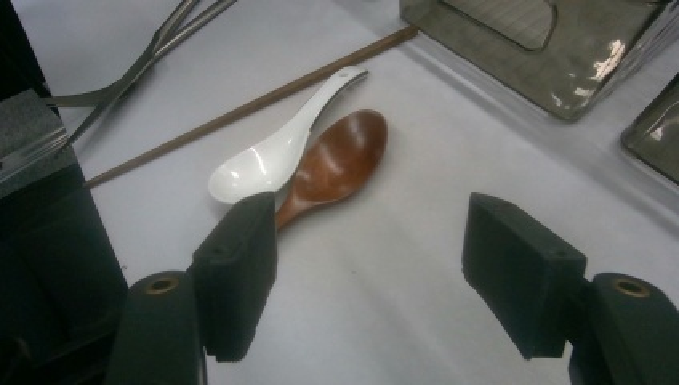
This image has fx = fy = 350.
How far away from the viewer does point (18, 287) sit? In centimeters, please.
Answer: 22.6 centimeters.
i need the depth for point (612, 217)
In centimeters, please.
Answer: 17.5 centimeters.
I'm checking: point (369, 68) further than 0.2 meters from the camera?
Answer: Yep.
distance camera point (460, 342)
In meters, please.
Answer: 0.157 meters.
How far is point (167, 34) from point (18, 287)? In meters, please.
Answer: 0.214 meters.
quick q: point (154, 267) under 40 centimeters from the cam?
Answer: Yep.
